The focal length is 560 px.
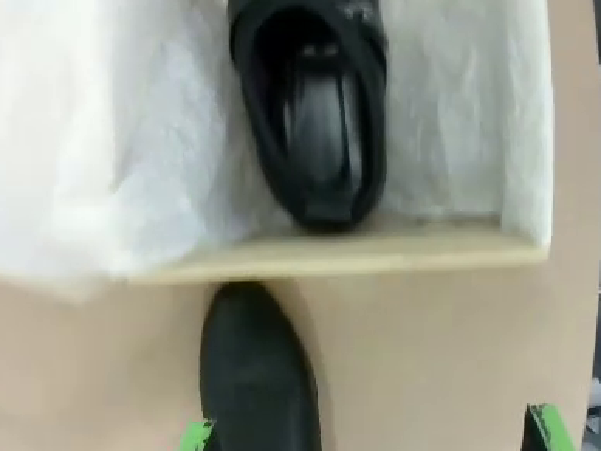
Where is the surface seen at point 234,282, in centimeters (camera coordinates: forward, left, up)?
(36.7, 4.3, -3.7)

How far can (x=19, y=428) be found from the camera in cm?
43.1

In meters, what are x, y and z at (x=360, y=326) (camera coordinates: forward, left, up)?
(0.377, -0.040, -0.068)

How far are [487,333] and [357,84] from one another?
0.21 metres

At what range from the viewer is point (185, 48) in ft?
0.82

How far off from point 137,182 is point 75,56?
0.06 meters

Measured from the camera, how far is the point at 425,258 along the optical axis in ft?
0.78

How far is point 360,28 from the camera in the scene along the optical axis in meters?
0.23

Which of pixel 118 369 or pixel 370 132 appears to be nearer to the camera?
pixel 370 132

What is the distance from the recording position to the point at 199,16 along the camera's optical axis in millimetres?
265

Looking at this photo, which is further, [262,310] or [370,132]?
[262,310]

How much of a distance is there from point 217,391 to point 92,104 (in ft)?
0.61

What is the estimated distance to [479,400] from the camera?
0.38 meters

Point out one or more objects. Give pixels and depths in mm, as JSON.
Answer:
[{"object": "box wall", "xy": [344, 253], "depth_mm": 248}]

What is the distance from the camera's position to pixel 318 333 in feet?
1.26

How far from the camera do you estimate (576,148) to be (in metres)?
0.33

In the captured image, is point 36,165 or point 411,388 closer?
point 36,165

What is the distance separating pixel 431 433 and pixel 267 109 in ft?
0.90
